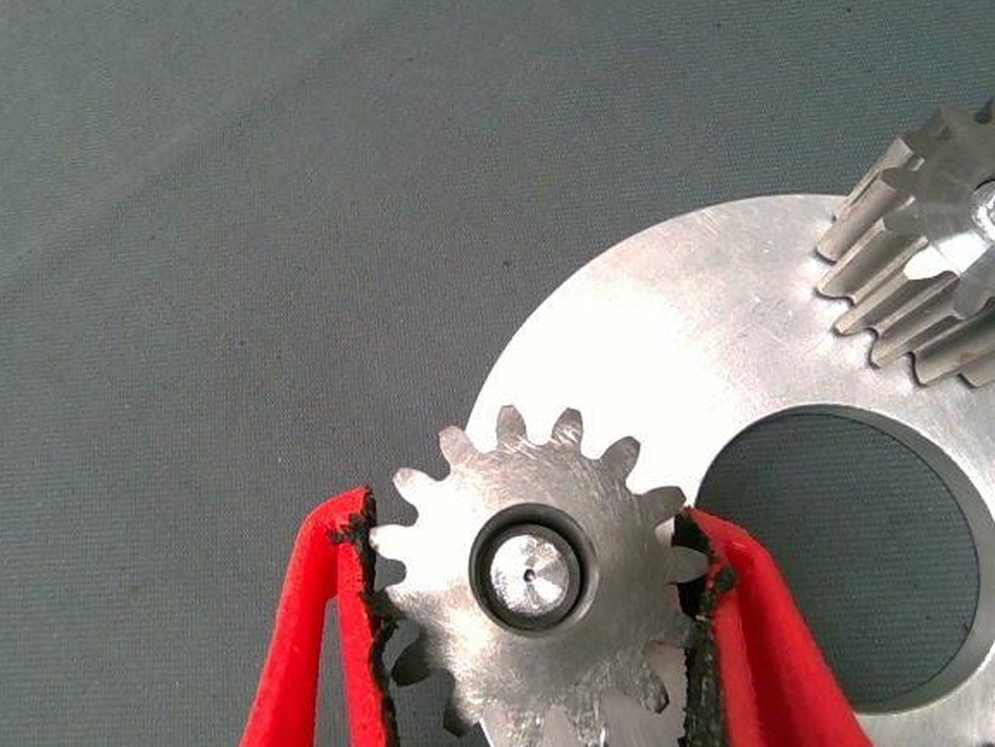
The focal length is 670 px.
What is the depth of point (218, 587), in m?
0.13
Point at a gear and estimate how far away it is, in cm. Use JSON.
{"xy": [540, 570], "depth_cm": 8.0}
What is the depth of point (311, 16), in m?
0.17
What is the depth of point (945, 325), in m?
0.11
